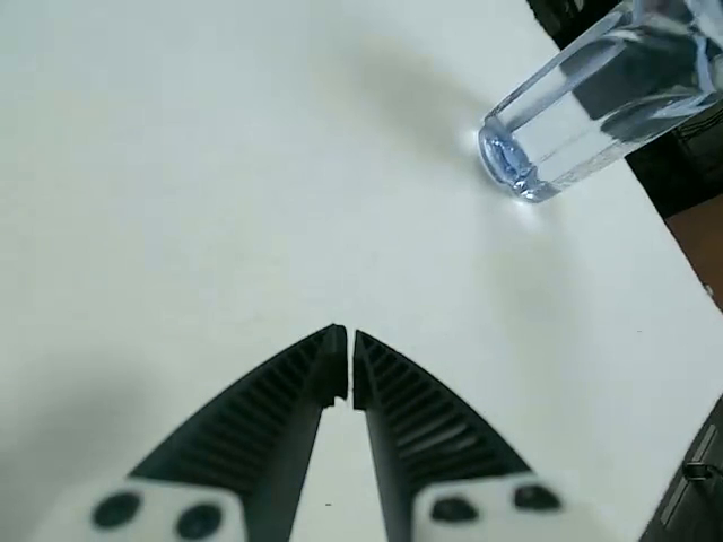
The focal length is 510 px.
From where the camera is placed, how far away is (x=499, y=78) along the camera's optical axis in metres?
0.333

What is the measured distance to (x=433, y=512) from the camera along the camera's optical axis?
74 mm

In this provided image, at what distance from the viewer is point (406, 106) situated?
10.80 inches

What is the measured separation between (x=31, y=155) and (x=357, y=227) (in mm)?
122

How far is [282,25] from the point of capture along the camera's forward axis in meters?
0.249

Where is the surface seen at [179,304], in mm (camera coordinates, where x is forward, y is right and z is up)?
(175, -67, -11)

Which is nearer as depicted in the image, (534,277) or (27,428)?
(27,428)

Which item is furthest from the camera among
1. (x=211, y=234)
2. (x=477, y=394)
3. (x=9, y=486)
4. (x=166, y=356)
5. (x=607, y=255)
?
(x=607, y=255)

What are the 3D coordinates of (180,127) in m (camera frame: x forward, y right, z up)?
(0.200, -0.076, 0.056)

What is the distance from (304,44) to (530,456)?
0.222 metres

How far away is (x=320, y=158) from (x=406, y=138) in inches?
2.23

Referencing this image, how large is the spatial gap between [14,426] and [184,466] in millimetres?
87

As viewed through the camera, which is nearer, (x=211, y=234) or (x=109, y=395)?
(x=109, y=395)

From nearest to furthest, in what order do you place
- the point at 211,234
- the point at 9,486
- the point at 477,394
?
the point at 9,486 < the point at 211,234 < the point at 477,394

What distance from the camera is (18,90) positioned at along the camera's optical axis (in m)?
0.173

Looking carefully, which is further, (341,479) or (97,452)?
(341,479)

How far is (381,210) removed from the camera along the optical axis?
0.237 meters

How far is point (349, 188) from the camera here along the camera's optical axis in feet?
0.763

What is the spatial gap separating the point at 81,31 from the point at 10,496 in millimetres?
163

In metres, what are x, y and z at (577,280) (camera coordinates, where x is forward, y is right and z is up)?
(0.296, 0.118, -0.005)

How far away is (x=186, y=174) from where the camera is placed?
0.636 ft

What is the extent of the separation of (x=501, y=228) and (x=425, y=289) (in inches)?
2.81

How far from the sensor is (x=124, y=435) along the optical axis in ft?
0.499
